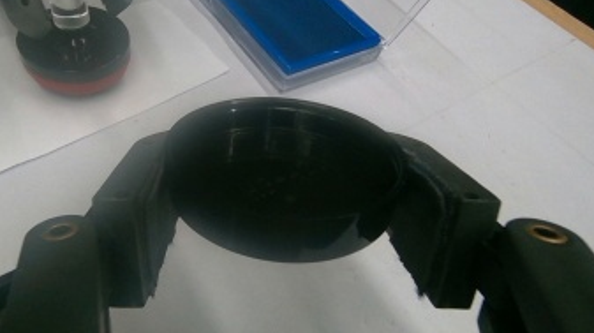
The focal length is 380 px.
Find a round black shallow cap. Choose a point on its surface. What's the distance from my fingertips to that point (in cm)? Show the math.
Where the fingertips would meet: pixel (276, 171), depth: about 11.2 cm
Round black shallow cap: pixel (76, 59), depth: about 17.2 cm
Forward = object depth - fingertip depth = 17.2 - 11.2 = 6.0 cm
Right of the fingertips: about -8.5 cm
Down from the fingertips: about -4.7 cm
Distance = sqrt(forward^2 + right^2 + down^2) = sqrt(6.0^2 + (-8.5)^2 + (-4.7)^2) = 11.4 cm
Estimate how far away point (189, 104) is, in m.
0.208
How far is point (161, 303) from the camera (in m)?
0.145
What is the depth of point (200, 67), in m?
0.226
